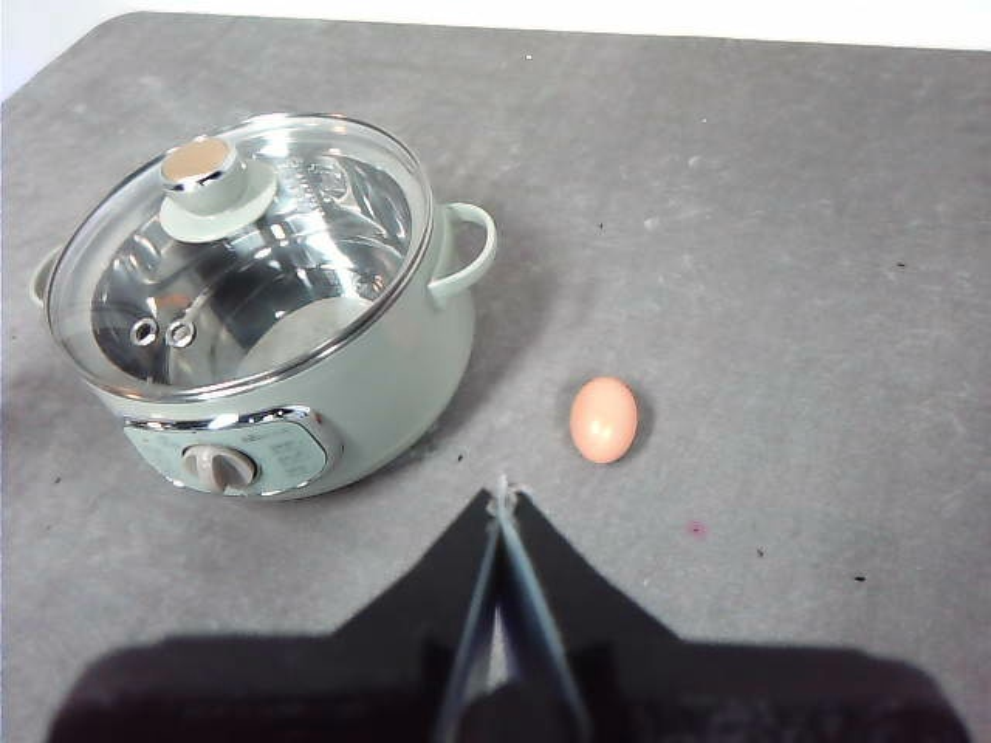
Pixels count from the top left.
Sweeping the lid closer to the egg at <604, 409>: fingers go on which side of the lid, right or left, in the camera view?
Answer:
Left
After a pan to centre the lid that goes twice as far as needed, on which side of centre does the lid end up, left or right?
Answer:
Right
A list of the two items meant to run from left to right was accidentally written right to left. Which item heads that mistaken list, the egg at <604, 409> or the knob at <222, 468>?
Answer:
The egg
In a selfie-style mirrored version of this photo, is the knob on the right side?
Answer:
Yes
